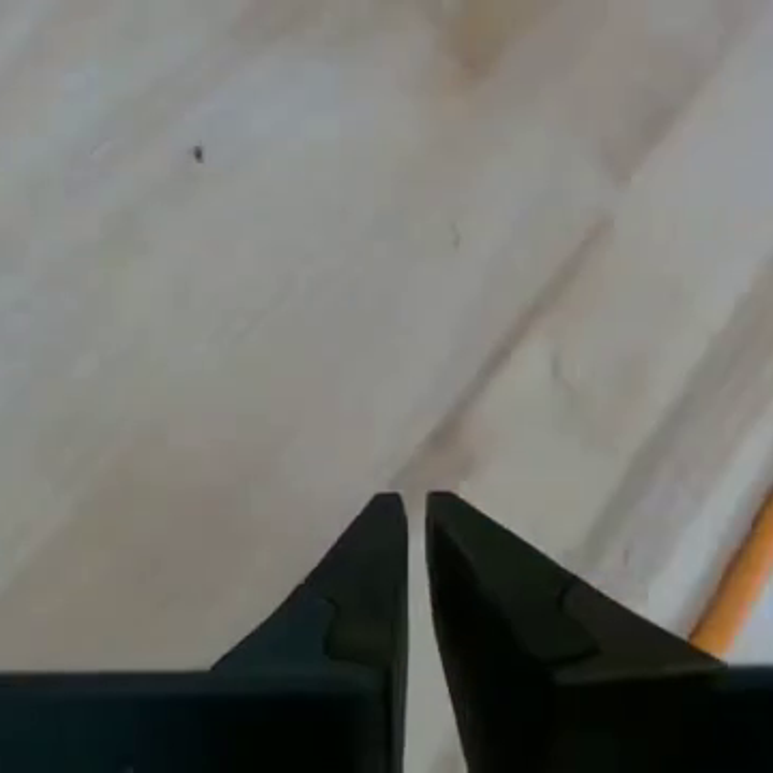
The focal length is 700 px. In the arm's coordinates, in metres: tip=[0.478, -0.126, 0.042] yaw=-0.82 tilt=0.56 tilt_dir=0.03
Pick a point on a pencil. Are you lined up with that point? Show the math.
Pencil: pixel (752, 552)
Going straight down, the gripper lands at: (324, 496)
Error right in the picture ~ 0.120 m
Error up in the picture ~ -0.019 m
Picture right, in the arm's axes = (cos(yaw), sin(yaw)) = (cos(-0.82), sin(-0.82)) = (0.682, -0.731)
Picture up, in the arm's axes = (-sin(yaw), cos(yaw)) = (0.731, 0.682)
Move = error right * picture right + error up * picture up = 0.120 * (0.682, -0.731) + (-0.019) * (0.731, 0.682) = (0.068, -0.101) m
Goal = tip + move = (0.478, -0.126) + (0.068, -0.101) = (0.546, -0.227) m
Length of the move = sqrt(0.068**2 + (-0.101)**2) = 0.122 m
Lined up (within 0.02 m)? 0.122 >= 0.02, so no
